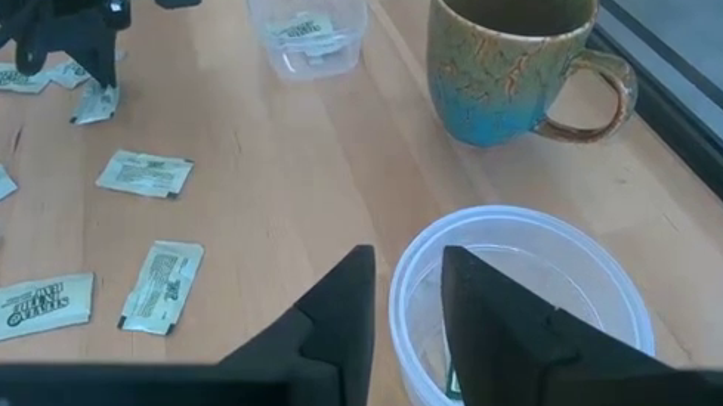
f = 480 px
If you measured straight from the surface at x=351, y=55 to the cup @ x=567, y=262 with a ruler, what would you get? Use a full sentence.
The distance of the surface at x=351, y=55 from the cup @ x=567, y=262 is about 26.5 centimetres.
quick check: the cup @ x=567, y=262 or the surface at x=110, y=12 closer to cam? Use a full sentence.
Between the cup @ x=567, y=262 and the surface at x=110, y=12, the one that comes first in depth is the cup @ x=567, y=262.
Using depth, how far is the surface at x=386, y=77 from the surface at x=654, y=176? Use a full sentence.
The estimated distance from the surface at x=654, y=176 to the surface at x=386, y=77 is 22.3 centimetres.
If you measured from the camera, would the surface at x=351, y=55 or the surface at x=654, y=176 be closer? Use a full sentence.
Of the surface at x=351, y=55 and the surface at x=654, y=176, the lower depth value goes to the surface at x=654, y=176.
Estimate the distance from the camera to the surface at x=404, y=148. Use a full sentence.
The surface at x=404, y=148 has a depth from the camera of 36.8 centimetres.
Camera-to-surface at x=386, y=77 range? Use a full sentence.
The estimated depth of the surface at x=386, y=77 from the camera is 41.6 centimetres.
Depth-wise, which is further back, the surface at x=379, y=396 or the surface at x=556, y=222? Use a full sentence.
Between the surface at x=379, y=396 and the surface at x=556, y=222, the greater distance from the camera belongs to the surface at x=379, y=396.
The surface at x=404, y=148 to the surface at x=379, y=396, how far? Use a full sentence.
distance from the surface at x=404, y=148 to the surface at x=379, y=396 is roughly 18.3 centimetres
